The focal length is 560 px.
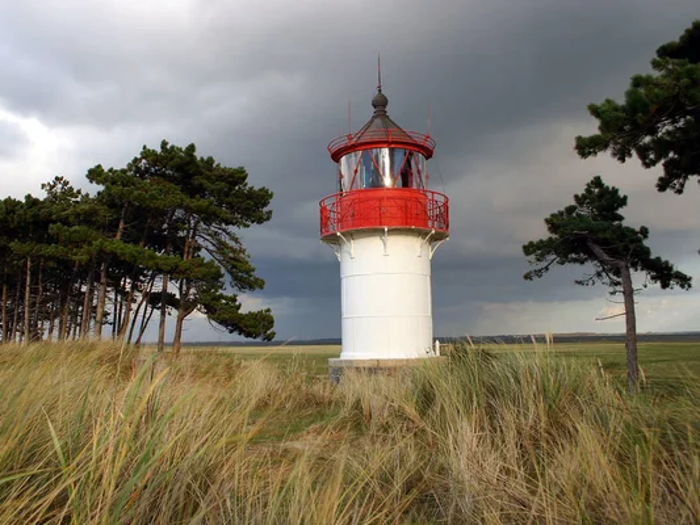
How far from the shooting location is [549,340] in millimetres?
7066

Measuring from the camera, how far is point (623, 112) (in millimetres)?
10405

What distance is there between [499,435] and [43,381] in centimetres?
421

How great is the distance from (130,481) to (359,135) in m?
14.3

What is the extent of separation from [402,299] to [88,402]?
12346 millimetres

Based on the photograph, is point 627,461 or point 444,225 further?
point 444,225

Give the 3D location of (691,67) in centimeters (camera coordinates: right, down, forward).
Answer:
(553, -316, 918)

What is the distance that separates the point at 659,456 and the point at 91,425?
4273mm

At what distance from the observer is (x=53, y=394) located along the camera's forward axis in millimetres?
4403

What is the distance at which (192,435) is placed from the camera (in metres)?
4.36

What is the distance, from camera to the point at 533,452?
16.7 feet

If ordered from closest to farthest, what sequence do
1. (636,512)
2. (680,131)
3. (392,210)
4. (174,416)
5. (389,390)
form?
(636,512) → (174,416) → (389,390) → (680,131) → (392,210)

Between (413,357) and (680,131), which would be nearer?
(680,131)

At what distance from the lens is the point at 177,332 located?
1064 inches

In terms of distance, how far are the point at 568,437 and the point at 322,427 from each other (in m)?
3.87

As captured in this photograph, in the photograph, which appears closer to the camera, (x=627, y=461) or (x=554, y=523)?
(x=554, y=523)

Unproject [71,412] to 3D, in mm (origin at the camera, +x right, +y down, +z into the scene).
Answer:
(-2107, 1138, 4142)

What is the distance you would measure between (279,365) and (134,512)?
11.6 m

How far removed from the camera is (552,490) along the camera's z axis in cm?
413

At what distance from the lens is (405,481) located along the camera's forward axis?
4.66 metres

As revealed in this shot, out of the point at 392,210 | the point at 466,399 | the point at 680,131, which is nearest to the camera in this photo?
the point at 466,399

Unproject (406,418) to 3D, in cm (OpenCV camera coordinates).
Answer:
(74, 206, 738)

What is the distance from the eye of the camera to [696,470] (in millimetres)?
3258
